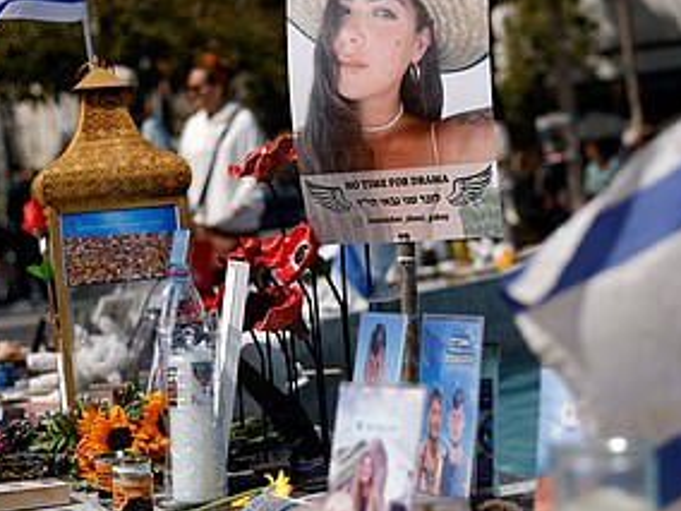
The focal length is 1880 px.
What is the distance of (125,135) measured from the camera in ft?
17.3

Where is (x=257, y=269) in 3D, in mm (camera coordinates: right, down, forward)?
(-197, 34, 4482)

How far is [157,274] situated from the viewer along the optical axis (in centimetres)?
521

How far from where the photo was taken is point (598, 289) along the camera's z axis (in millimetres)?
2276

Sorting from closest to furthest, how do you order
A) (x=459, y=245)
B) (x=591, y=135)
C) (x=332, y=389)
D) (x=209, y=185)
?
(x=332, y=389)
(x=209, y=185)
(x=459, y=245)
(x=591, y=135)

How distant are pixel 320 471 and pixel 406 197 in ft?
2.10

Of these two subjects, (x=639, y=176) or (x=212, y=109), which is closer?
(x=639, y=176)

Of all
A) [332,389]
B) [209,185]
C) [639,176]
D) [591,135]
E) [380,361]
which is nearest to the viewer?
[639,176]

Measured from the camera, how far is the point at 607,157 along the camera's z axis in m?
28.8

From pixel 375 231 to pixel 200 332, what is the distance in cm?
49

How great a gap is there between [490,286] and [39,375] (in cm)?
491

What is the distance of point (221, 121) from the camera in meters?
8.74

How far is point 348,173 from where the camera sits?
13.5ft

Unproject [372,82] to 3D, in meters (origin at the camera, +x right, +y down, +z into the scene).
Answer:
(0.07, -0.37, 4.04)

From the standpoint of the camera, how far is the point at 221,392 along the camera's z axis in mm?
4038

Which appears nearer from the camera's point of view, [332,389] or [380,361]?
[380,361]

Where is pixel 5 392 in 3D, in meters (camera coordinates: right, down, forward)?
(-1.16, 0.48, 6.53)

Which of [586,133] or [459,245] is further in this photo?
[586,133]

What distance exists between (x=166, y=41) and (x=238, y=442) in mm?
23689

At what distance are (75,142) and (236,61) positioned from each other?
25.0 metres

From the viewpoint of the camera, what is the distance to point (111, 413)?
4.41m

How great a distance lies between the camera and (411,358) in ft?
12.1

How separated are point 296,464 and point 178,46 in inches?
950
